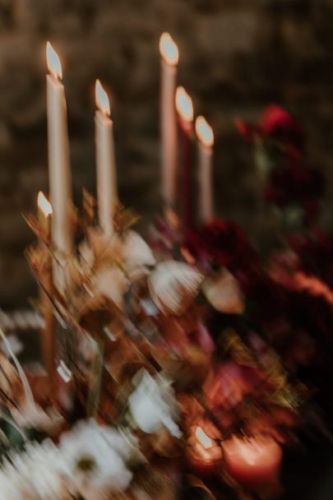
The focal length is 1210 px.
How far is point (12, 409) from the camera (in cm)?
117.5
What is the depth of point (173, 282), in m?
1.19
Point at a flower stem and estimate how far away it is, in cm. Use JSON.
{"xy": [95, 379], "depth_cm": 117.8}
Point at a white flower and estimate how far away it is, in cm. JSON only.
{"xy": [96, 460], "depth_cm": 110.7}
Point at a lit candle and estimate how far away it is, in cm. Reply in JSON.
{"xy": [58, 163], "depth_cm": 132.2}
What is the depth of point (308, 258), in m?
1.53
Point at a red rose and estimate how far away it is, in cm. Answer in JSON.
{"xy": [221, 244], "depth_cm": 131.0}
